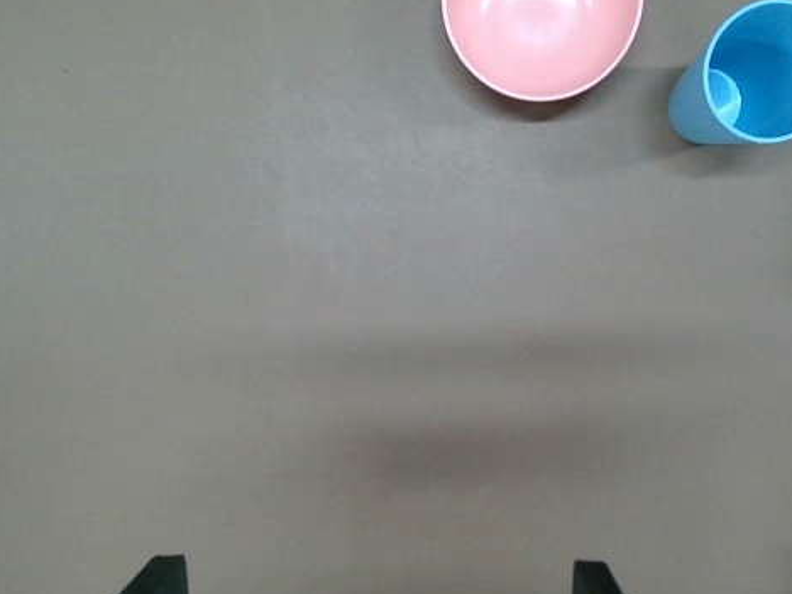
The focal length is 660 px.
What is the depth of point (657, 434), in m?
0.53
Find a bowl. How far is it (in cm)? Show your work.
Location: (544, 2)
Edge pixels: (444, 14), (640, 14)
Size in pixels = 640 − 444 = 196 px
Actual size ≈ 13.3 cm
Distance = focal length × actual size / size in pixels = 660 × 13.3 / 196 = 44.8 cm
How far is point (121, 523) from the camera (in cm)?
55.6
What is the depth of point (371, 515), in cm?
54.9
